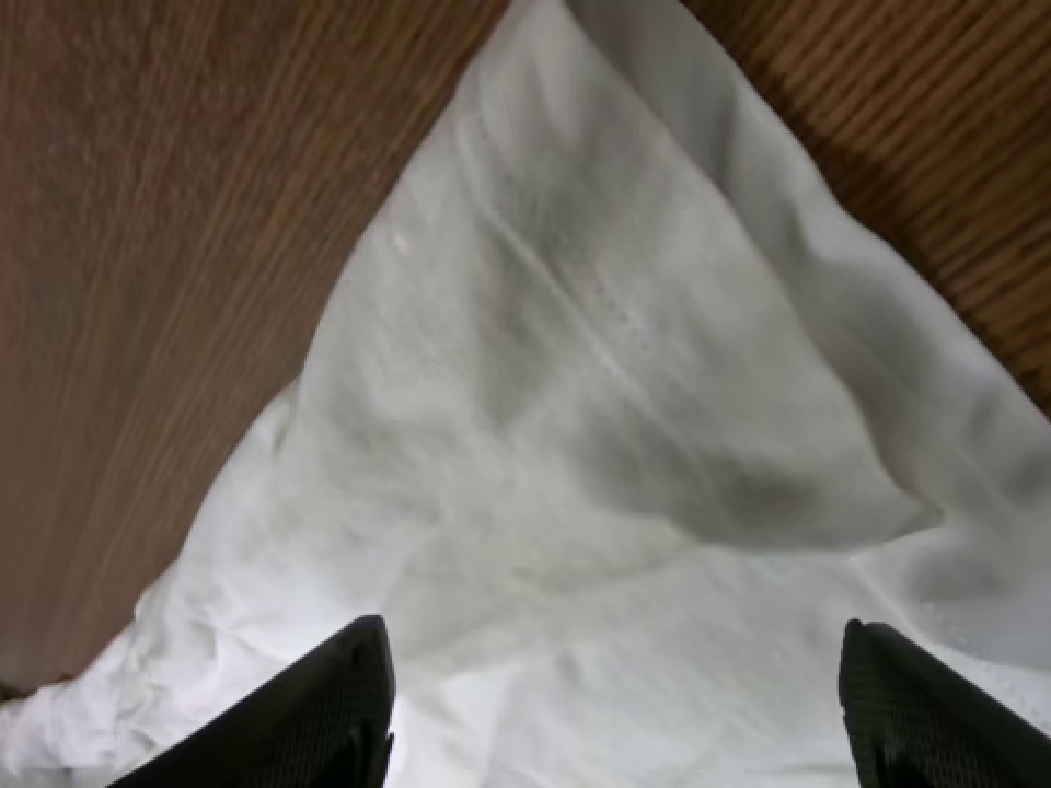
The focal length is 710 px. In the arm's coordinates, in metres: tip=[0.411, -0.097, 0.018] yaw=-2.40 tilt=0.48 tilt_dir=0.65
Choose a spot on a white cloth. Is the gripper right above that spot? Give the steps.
White cloth: pixel (647, 445)
Spot straight below the gripper: (706, 550)
Offset right in the image ≈ -0.011 m
Offset up in the image ≈ 0.017 m
Image right, in the arm's axes = (cos(yaw), sin(yaw)) = (cos(-2.40), sin(-2.40)) = (-0.737, -0.675)
Image up, in the arm's axes = (-sin(yaw), cos(yaw)) = (0.675, -0.737)
Move = offset right * image right + offset up * image up = -0.011 * (-0.737, -0.675) + 0.017 * (0.675, -0.737) = (0.020, -0.005) m
Target = tip + move = (0.411, -0.097) + (0.020, -0.005) = (0.431, -0.102) m
Distance to move = sqrt(0.020^2 + (-0.005)^2) = 0.021 m
Lined up (within 0.02 m)? 0.021 >= 0.02, so no
